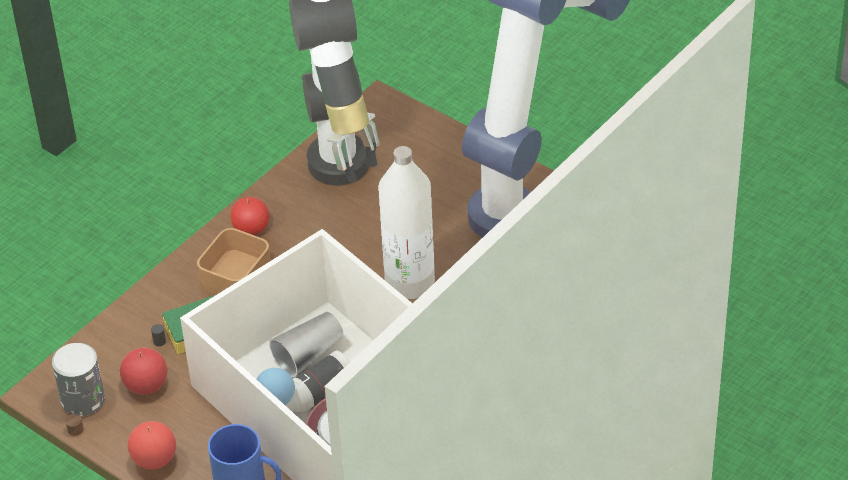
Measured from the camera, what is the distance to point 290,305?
3.87 meters

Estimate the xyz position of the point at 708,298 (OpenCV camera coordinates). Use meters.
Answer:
(0.502, 0.103, 3.990)

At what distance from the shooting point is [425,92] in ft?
18.12

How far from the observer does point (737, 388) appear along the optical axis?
4830 millimetres

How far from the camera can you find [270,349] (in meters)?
3.83

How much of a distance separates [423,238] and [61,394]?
661 mm

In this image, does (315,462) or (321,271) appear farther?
(321,271)

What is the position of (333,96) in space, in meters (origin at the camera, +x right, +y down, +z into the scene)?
(-0.149, -0.236, 3.717)

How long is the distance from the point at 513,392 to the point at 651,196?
389 millimetres

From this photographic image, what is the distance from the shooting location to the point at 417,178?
148.65 inches

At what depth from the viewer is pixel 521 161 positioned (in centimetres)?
391.3

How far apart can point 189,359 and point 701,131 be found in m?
0.93

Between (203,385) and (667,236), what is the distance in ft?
2.65

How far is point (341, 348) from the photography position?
3.87 meters

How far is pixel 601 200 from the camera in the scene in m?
3.44

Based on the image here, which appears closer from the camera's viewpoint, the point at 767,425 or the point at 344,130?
the point at 344,130

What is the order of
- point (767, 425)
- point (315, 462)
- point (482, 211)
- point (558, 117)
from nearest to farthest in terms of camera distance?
point (315, 462) → point (482, 211) → point (767, 425) → point (558, 117)
